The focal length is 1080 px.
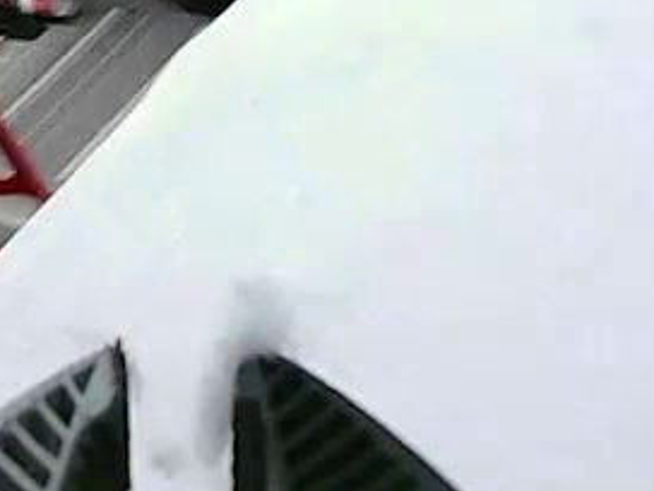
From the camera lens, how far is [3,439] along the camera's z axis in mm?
108

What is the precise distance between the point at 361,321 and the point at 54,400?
39.8cm

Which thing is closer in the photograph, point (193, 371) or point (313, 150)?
point (193, 371)

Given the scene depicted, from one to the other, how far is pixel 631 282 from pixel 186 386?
20.2 cm

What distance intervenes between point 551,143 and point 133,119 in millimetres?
248

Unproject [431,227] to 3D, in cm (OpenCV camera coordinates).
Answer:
(5.1, -0.9, 54.3)

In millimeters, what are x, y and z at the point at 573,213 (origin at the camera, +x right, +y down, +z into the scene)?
(115, -16, 532)

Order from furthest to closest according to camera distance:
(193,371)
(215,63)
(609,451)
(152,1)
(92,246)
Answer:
(152,1)
(215,63)
(92,246)
(193,371)
(609,451)

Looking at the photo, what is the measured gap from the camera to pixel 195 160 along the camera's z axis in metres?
0.616

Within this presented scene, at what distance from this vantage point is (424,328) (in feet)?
1.641

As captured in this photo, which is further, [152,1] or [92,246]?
[152,1]

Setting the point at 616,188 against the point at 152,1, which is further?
the point at 152,1

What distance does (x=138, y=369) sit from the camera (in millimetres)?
515

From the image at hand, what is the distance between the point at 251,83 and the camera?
65.7 centimetres

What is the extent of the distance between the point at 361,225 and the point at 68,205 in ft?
0.575

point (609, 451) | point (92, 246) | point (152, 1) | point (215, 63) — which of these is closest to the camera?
point (609, 451)

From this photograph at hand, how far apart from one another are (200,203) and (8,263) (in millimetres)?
112

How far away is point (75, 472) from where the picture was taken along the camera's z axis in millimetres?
104

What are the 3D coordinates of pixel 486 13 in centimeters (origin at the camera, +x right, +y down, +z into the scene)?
(9.5, -13.9, 65.7)

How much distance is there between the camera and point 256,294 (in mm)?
534

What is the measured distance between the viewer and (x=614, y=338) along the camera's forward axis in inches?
18.82

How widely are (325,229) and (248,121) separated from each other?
10.9 cm

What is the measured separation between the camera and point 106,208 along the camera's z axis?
0.602m
